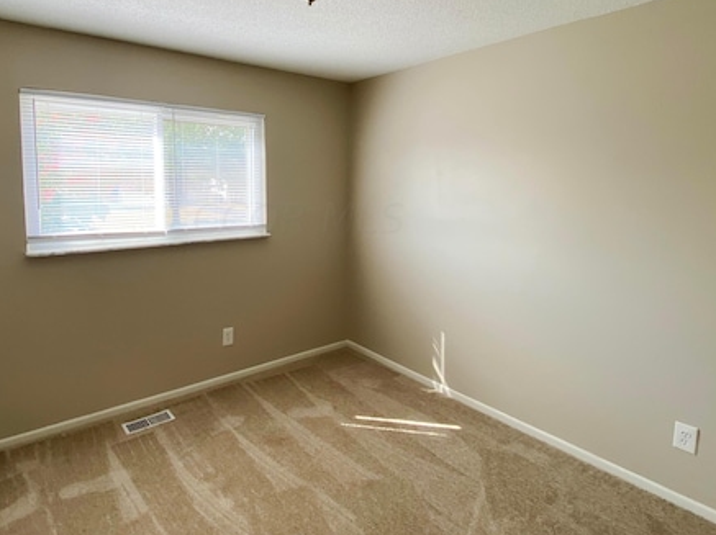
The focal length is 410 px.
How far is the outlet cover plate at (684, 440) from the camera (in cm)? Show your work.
Edges: (686, 423), (686, 452)
True span ≈ 13.1 cm
Span in the image = 452 - 423 = 29 px
Depth = focal length × true span / span in the image = 410 × 13.1 / 29 = 185.2 cm
